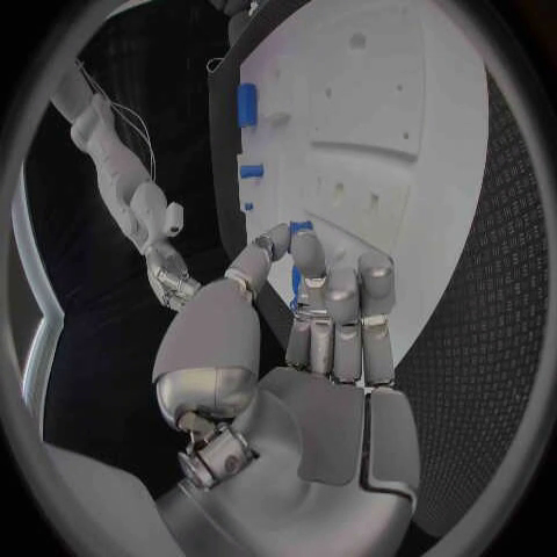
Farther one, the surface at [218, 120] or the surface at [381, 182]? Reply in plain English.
The surface at [218, 120] is further away.
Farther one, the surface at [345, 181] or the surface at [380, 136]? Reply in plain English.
The surface at [345, 181] is further away.
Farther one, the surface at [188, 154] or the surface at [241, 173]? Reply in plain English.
The surface at [188, 154] is further away.
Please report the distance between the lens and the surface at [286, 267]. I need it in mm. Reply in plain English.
I'd estimate 272mm.
